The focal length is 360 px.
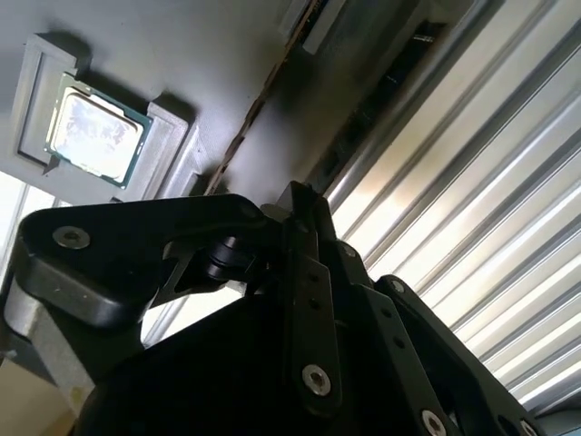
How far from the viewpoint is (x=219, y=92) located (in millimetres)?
151

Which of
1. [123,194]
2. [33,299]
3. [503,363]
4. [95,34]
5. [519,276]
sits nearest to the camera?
[33,299]

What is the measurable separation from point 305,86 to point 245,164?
0.044 metres

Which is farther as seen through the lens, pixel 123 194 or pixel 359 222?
pixel 359 222

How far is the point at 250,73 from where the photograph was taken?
0.484 ft

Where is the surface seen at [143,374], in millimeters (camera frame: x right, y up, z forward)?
(-25, -27, 60)

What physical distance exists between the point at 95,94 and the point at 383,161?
13.0 centimetres

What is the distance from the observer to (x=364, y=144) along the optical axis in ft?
0.547

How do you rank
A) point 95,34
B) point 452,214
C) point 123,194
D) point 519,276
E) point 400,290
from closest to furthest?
point 400,290
point 95,34
point 123,194
point 452,214
point 519,276

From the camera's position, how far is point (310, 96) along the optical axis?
15.3 cm

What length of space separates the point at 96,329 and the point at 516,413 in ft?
0.294

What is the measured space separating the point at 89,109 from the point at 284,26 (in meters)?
0.085

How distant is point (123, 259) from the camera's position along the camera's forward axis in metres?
0.074

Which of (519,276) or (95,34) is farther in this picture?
(519,276)

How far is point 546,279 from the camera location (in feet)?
0.692

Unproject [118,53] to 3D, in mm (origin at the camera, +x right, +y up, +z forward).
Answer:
(-69, 66, 143)

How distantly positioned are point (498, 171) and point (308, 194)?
0.338 feet

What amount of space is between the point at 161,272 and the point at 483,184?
6.53 inches

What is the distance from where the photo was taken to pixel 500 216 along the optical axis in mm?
191

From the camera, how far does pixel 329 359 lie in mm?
68

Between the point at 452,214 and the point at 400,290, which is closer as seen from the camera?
the point at 400,290

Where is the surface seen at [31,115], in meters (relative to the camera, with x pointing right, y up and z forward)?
(-0.108, 0.042, 0.148)

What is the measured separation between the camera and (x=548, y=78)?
0.156 meters
